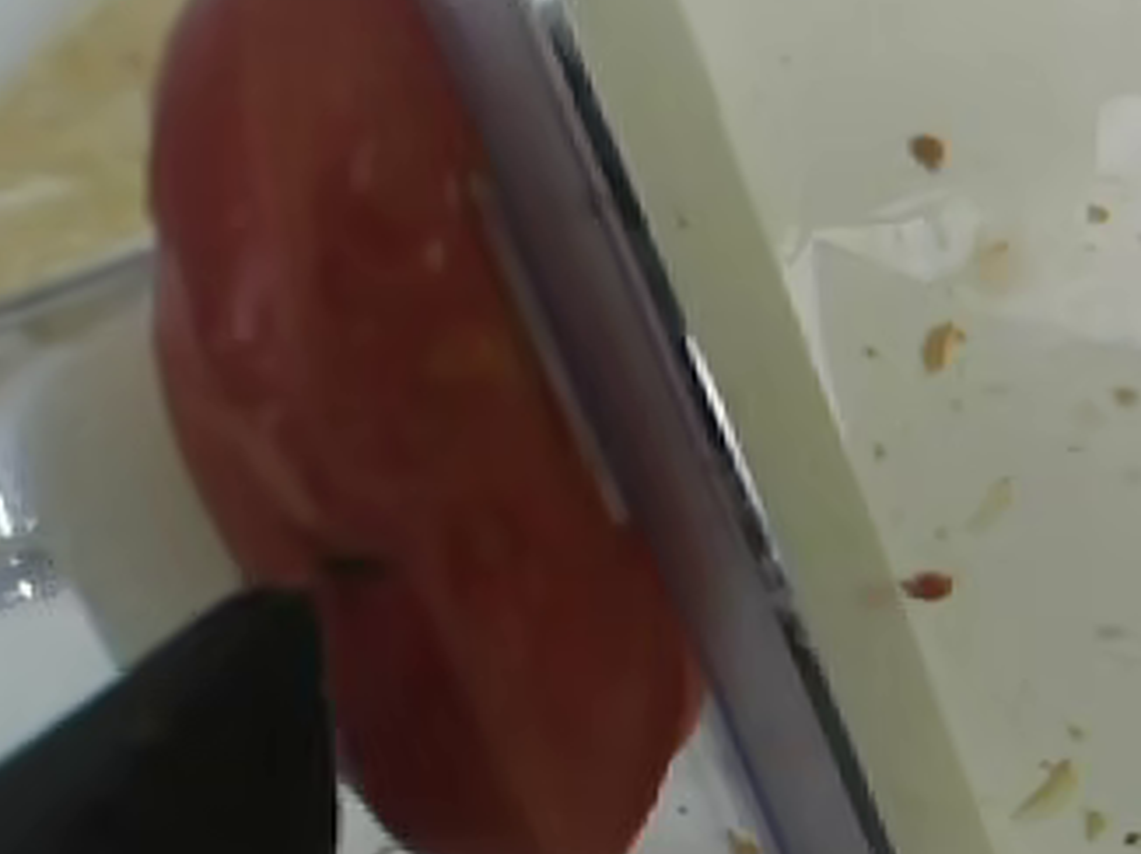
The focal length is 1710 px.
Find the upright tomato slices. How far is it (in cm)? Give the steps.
Location: (393, 463)
Opposite edges: (205, 495), (538, 356)
Apparent span = √((538 − 205)² + (495 − 356)²) = 361 px
True span ≈ 3.2 cm
Distance = focal length × true span / apparent span = 1710 × 3.2 / 361 = 15.2 cm
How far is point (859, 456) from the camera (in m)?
0.203
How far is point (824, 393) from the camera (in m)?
0.200
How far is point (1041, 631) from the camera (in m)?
0.211
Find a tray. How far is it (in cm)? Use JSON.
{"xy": [1093, 253], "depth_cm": 19.5}
